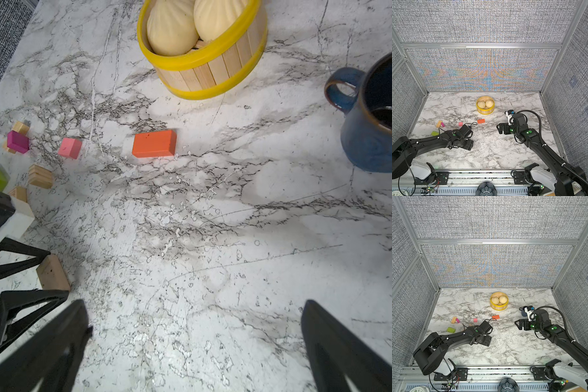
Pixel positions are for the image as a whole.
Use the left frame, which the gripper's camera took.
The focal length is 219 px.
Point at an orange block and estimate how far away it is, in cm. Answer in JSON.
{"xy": [155, 144], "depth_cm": 29.4}
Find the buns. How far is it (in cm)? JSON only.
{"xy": [171, 27], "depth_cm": 27.2}
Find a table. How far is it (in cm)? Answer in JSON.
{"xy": [230, 238], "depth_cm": 23.9}
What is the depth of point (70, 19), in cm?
50.5
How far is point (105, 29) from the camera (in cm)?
43.9
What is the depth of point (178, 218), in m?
0.268
